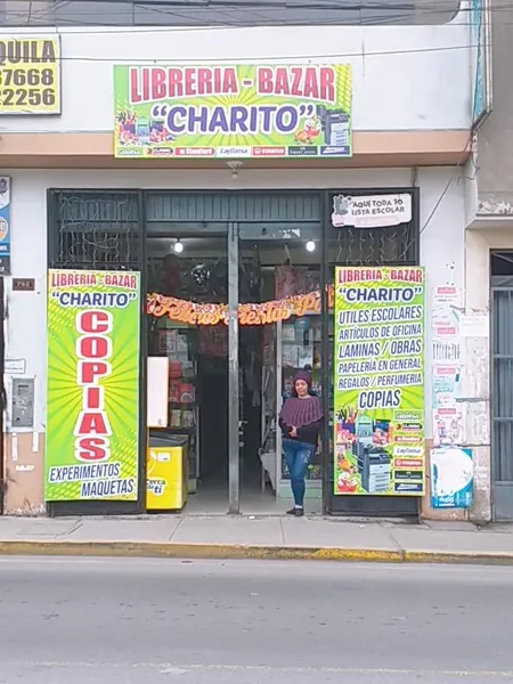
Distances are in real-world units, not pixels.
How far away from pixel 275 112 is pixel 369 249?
6.84 ft

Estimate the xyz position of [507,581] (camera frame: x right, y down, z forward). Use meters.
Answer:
(2.40, 2.29, 8.30)

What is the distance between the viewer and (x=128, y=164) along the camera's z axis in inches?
423

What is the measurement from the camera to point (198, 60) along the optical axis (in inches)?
411

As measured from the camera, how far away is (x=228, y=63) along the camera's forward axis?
10422 millimetres

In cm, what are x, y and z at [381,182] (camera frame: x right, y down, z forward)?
(157, -200, 1095)

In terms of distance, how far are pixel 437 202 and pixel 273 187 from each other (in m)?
2.06

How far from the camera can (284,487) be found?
1198cm

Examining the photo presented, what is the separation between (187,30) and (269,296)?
3.63m

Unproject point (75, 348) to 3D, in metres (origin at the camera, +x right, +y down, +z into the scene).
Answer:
(-2.25, 0.08, 10.82)

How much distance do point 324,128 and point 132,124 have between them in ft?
7.49

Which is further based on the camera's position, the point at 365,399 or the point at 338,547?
the point at 365,399

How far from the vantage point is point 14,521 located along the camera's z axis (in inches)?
416

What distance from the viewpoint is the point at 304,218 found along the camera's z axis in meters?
11.1

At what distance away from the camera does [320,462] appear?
11.4 m

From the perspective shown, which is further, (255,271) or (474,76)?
(255,271)

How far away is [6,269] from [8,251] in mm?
231

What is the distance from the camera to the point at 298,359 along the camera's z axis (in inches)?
471

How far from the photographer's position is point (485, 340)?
10.8m

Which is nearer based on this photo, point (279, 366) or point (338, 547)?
point (338, 547)

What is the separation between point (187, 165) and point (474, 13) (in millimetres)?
3831
